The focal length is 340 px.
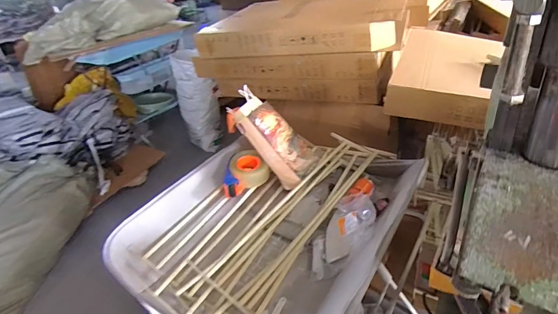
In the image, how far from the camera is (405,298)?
149.9 centimetres

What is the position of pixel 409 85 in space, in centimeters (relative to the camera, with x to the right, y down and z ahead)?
(44.6, -24.4, 110.3)

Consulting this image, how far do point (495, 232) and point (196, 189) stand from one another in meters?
0.956

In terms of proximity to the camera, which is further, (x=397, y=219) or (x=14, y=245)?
(x=14, y=245)

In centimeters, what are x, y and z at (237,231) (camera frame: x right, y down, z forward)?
(-12.1, 22.3, 106.3)

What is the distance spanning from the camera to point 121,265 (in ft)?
3.020

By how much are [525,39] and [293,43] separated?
1.234 m

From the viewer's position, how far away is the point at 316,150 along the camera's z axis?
1.314m

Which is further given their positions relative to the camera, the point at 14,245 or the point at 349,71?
the point at 14,245

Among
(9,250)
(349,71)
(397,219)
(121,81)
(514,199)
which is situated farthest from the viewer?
(121,81)

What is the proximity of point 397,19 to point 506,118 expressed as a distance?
1137 millimetres

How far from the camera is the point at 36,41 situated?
2.214m

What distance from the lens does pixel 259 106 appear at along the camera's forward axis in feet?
3.687

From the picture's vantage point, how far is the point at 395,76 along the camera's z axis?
1.144m

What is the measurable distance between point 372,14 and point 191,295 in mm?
1167

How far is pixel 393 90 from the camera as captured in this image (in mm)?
1085

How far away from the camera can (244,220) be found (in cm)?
108.0

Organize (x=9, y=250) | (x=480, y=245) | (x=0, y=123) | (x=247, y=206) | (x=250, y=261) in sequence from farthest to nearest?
1. (x=0, y=123)
2. (x=9, y=250)
3. (x=247, y=206)
4. (x=250, y=261)
5. (x=480, y=245)

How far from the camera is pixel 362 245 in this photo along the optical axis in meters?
0.854

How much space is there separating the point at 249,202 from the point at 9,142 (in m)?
1.909

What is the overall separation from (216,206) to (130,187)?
171.2 centimetres

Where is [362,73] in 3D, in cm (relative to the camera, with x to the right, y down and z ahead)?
(34.1, -34.1, 133.2)

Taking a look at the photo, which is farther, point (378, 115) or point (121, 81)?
point (121, 81)
